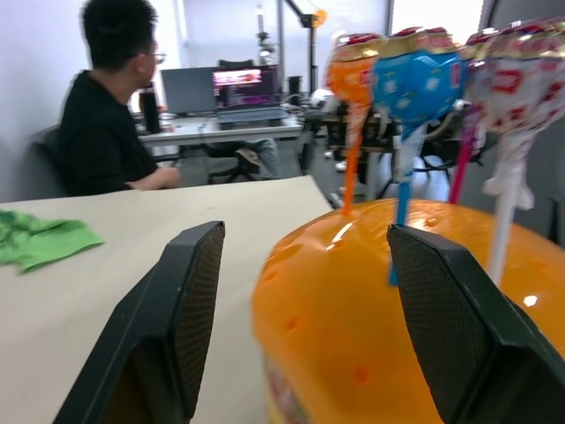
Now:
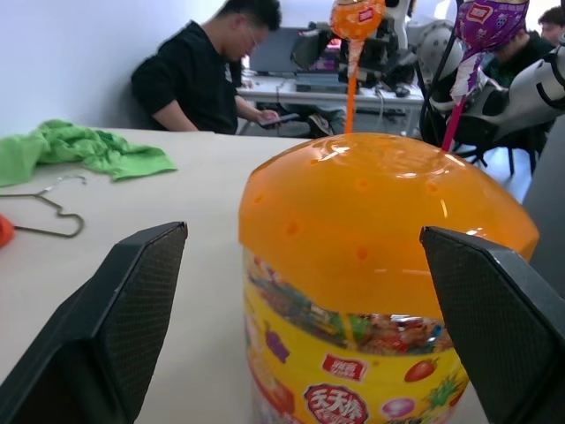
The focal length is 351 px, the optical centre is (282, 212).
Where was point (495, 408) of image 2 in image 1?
on the gripper
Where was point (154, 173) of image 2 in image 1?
[74, 253]
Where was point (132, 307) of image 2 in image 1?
on the gripper
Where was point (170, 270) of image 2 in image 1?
on the gripper
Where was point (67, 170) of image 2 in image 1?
out of view
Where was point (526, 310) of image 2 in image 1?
on the gripper
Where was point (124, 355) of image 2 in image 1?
on the gripper
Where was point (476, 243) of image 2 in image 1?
on the gripper
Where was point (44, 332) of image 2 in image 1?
on the gripper
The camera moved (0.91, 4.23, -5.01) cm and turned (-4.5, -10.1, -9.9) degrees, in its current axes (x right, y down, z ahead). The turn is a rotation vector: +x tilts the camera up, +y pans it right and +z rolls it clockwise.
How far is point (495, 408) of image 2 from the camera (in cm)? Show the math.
Same point in image 1: it moves with the camera, so can't triangulate
Depth by eye ≈ 6.7 cm
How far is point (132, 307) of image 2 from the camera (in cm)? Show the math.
Same point in image 1: it moves with the camera, so can't triangulate
Depth by eye ≈ 6.5 cm
